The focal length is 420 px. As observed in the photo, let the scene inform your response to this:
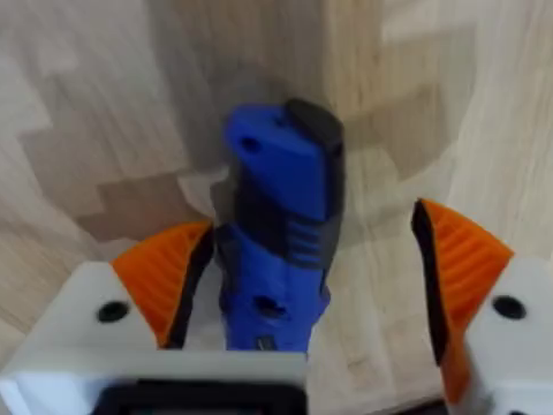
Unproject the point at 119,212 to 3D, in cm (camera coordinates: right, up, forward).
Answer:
(-6.8, -0.2, 18.7)

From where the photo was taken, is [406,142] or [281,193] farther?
[406,142]

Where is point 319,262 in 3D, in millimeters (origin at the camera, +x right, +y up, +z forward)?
(20, -25, 189)

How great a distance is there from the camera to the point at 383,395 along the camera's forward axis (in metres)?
0.400

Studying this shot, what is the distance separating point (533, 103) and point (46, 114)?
0.213 m

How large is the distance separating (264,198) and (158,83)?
0.199 ft

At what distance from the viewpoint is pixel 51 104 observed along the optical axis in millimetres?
150

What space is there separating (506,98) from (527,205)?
9.1 cm

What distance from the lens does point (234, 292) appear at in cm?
19.9

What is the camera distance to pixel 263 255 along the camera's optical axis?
189 mm

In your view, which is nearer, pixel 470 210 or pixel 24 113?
pixel 24 113

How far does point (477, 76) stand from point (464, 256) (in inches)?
3.76

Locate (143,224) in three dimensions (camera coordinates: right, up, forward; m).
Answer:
(-0.060, -0.008, 0.194)

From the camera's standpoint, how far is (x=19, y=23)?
131 millimetres

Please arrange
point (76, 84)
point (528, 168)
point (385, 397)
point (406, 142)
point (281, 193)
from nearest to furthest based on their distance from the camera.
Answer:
1. point (76, 84)
2. point (281, 193)
3. point (406, 142)
4. point (528, 168)
5. point (385, 397)

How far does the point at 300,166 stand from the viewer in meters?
0.168

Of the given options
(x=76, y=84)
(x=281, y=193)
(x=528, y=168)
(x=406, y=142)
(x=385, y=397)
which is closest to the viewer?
(x=76, y=84)

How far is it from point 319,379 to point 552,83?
0.267m

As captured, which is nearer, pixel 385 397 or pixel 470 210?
pixel 470 210

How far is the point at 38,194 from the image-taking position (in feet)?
0.564

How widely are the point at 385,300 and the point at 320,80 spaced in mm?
176

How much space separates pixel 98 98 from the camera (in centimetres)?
15.2

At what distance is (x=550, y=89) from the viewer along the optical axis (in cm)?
19.5
